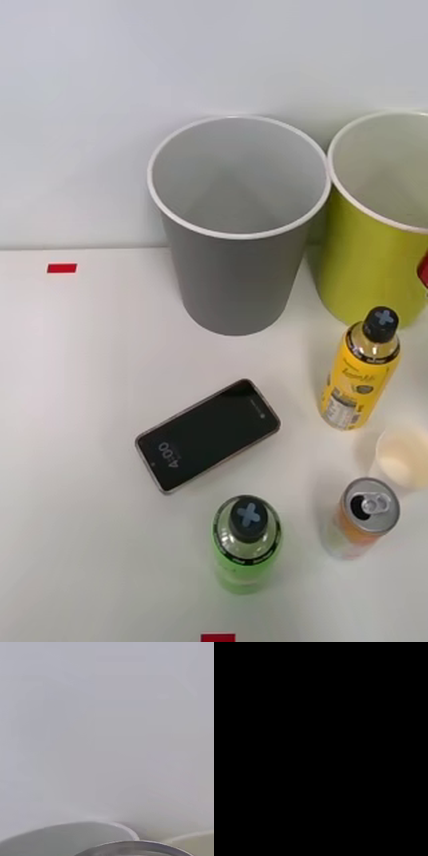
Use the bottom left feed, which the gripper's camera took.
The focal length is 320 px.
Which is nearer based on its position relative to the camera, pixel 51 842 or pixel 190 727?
pixel 190 727

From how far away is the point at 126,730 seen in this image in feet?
1.27

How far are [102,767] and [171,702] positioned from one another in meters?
0.12

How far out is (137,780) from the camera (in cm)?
39.2

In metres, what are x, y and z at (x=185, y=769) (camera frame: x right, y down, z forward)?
(0.091, 0.024, 0.362)

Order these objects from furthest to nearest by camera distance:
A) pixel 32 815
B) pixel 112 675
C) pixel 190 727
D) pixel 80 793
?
1. pixel 32 815
2. pixel 80 793
3. pixel 112 675
4. pixel 190 727

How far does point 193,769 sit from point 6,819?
325mm

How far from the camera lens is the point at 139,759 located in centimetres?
38.6

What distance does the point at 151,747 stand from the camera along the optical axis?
1.230 ft

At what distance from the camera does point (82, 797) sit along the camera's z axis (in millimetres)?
437

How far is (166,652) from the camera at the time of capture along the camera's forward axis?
0.35 meters

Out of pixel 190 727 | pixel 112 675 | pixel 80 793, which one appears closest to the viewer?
pixel 190 727

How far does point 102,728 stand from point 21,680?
13.5cm

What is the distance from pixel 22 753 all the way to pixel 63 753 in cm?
7.2

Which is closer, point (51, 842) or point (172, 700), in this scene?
point (172, 700)

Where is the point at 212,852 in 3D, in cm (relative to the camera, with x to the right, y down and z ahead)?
(10.7, 10.5, 30.2)

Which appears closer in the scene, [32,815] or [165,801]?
[165,801]

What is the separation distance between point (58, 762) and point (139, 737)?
0.426ft

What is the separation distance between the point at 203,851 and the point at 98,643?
26.1cm

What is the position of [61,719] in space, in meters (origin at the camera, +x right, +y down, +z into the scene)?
(-0.059, -0.037, 0.431)

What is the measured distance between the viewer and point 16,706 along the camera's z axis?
462 mm

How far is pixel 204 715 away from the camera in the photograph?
13.50 inches

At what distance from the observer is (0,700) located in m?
0.47
